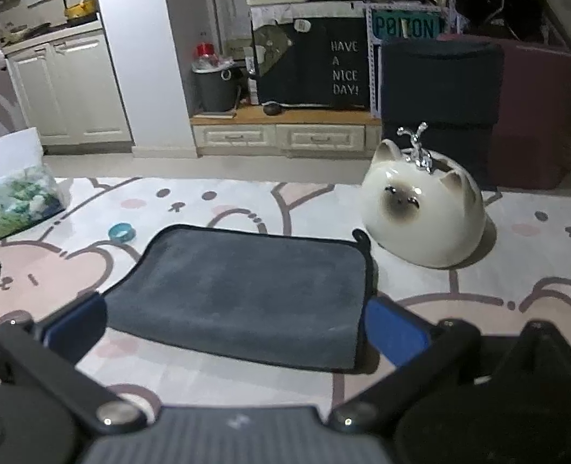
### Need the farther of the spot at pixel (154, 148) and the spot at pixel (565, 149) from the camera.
the spot at pixel (154, 148)

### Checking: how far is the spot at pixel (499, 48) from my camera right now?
0.97 m

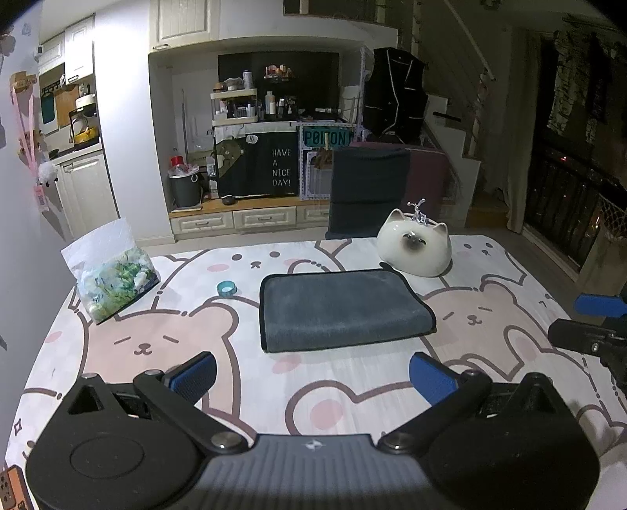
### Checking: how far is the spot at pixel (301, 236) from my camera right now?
2.23 m

